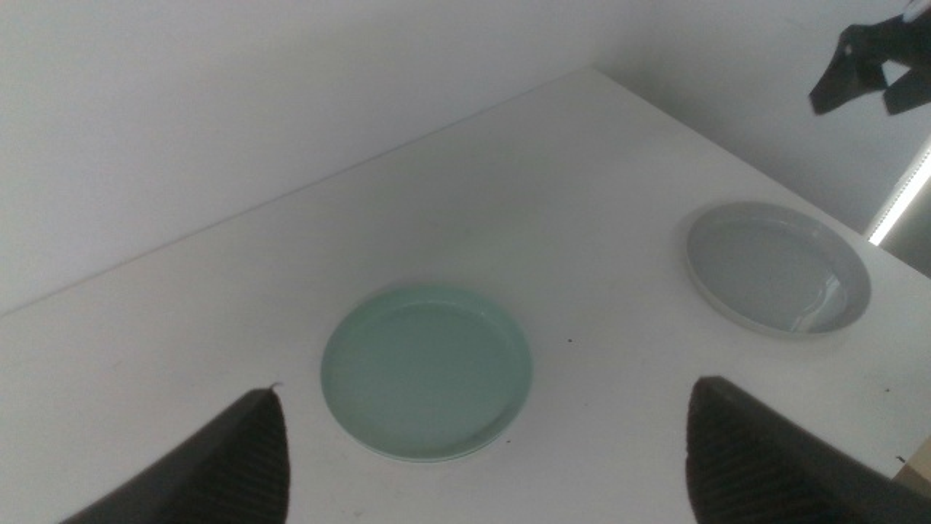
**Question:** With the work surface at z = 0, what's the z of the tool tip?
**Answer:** 15.8 inches.

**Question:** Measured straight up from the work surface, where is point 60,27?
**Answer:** 9.8 inches.

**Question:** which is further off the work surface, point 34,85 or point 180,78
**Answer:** Point 34,85.

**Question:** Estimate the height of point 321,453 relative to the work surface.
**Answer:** 0.0 inches.

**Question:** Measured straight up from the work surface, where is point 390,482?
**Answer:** 0.0 inches.

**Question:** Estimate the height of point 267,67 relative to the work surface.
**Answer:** 6.2 inches.

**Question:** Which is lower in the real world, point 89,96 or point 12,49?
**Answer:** Point 89,96.

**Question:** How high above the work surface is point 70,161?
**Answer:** 5.3 inches.

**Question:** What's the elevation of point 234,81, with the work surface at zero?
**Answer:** 6.1 inches.

